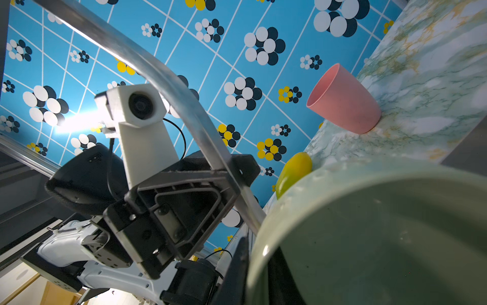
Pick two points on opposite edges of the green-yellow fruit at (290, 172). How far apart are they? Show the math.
Real span ≈ 9.9 cm
Edges: (275, 185), (310, 157)
Span in the image = √((310 - 275)² + (185 - 157)²) = 45 px
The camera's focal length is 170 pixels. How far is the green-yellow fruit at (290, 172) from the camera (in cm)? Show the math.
Depth = focal length · real span / span in the image = 170 · 9.9 / 45 = 37.4 cm
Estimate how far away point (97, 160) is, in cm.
18.6
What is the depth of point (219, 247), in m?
0.736
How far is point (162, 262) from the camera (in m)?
0.142
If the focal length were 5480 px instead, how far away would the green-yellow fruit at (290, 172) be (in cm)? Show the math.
Depth = focal length · real span / span in the image = 5480 · 9.9 / 45 = 1205.6 cm
